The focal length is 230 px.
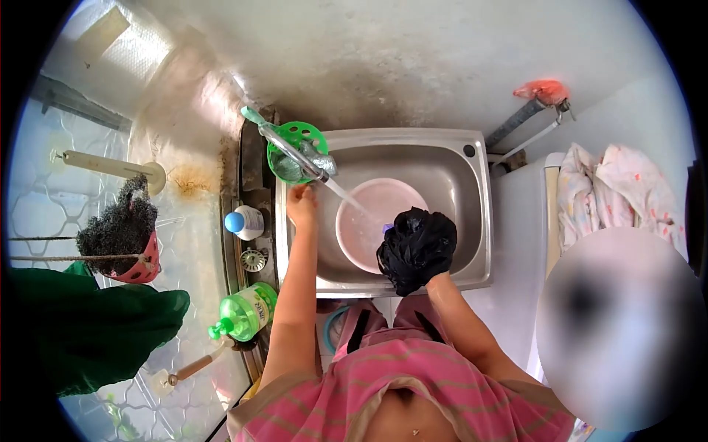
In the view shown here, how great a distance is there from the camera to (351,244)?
2.168ft

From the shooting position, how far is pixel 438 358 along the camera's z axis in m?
0.272

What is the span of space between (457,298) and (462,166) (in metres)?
0.434

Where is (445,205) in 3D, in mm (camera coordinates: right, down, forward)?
(300, -44, 717)

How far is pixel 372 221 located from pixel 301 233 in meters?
0.278

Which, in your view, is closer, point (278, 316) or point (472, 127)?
point (278, 316)

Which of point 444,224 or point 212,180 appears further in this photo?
point 212,180

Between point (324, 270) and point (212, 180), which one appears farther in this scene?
point (324, 270)

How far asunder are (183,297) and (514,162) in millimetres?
1518

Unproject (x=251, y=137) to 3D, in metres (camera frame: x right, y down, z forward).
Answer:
(-0.311, -0.242, 0.598)

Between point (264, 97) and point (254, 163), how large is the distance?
0.215 metres

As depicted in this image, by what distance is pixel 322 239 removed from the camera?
73.0cm

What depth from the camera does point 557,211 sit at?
1.373 ft

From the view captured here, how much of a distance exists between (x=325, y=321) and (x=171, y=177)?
3.445 feet

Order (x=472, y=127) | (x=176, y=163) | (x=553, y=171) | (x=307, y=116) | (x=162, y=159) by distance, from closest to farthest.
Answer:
(x=162, y=159)
(x=176, y=163)
(x=553, y=171)
(x=307, y=116)
(x=472, y=127)

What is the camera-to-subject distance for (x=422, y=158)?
0.742m

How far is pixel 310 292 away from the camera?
0.417 m

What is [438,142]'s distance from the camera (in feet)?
1.942

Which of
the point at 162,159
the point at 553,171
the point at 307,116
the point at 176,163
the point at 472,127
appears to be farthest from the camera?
the point at 472,127

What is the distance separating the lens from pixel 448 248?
0.413m

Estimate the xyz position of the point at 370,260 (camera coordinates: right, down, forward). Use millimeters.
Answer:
(44, 120, 645)

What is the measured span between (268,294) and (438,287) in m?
0.443

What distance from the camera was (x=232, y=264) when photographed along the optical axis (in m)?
0.577
